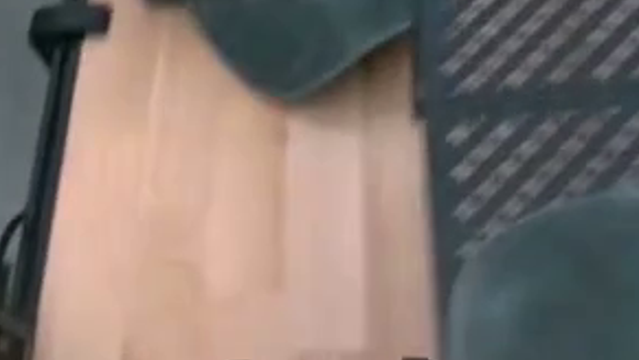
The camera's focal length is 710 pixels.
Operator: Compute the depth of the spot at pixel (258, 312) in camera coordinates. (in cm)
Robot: 39.3 cm
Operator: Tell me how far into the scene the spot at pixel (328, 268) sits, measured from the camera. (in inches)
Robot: 15.8 in
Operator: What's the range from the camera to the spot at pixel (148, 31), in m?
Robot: 0.505 m
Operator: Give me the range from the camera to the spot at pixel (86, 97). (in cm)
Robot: 48.4 cm
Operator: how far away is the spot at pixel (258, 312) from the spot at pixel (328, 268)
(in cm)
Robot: 4.7 cm
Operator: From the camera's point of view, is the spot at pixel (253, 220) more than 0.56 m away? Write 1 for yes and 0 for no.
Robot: 0
